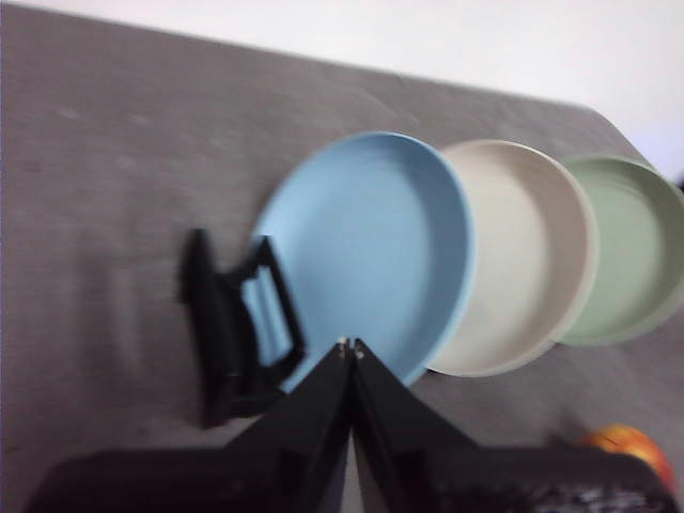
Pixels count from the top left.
Q1. Let me check the distance from the cream-white plate seen at column 526, row 257 to pixel column 305, row 304.
[A] 7.3 inches
[B] 15.8 inches
A1. A

Q2. What's the distance from my viewpoint to the cream-white plate seen at column 526, row 257?
[A] 23.6 inches
[B] 15.7 inches
A2. B

Q3. Which has more distance from the camera: pixel column 51, row 106 or the blue plate seen at column 369, row 251?
[A] pixel column 51, row 106
[B] the blue plate seen at column 369, row 251
A3. A

Q4. depth from camera for pixel column 461, row 56
[A] 74.7 inches
[B] 34.0 inches
A4. B

Q5. Between the blue plate seen at column 369, row 251 and pixel column 409, row 208, what's the distance?
[A] 0.9 inches
[B] 0.4 inches
[C] 1.8 inches
A5. C

